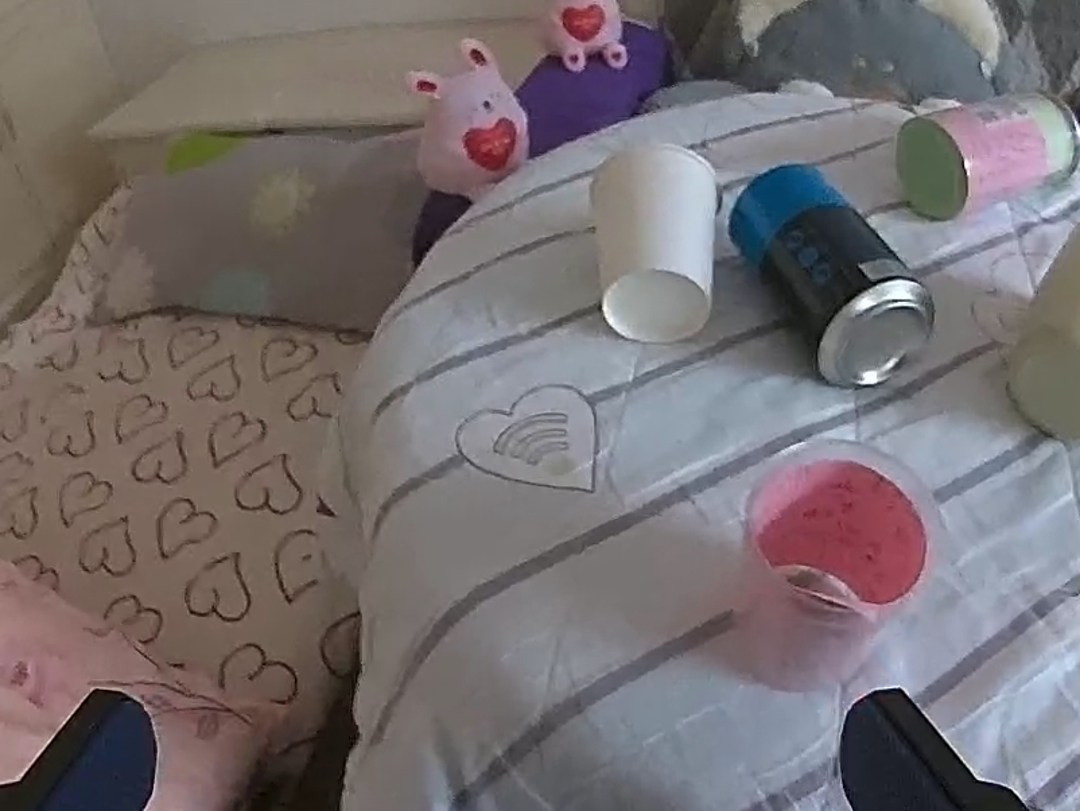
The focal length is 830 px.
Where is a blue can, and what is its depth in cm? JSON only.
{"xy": [850, 291], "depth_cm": 33.2}
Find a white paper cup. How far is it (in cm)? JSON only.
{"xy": [656, 194], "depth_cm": 38.6}
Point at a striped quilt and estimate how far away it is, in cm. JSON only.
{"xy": [574, 765], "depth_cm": 28.8}
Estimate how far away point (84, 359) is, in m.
1.210
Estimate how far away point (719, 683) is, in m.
0.280
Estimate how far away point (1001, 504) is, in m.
0.308
